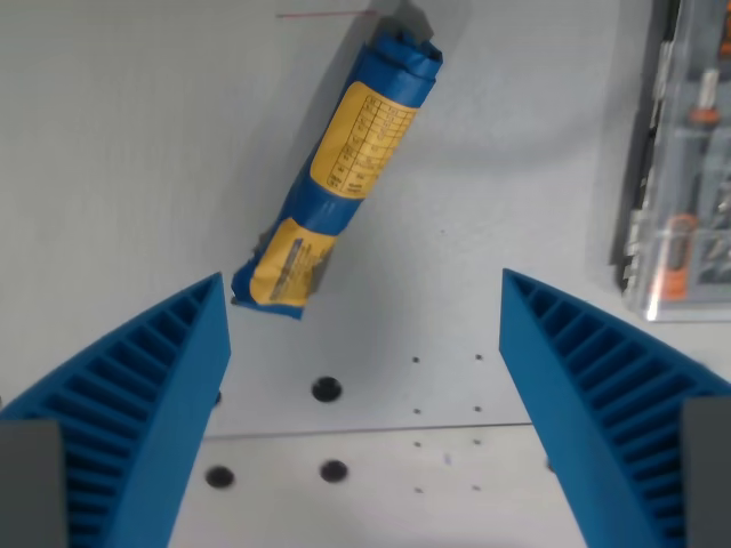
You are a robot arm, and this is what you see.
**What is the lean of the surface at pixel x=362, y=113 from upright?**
~59°

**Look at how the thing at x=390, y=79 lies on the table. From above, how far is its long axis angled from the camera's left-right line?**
~62°

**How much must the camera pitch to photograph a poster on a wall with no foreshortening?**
~64°

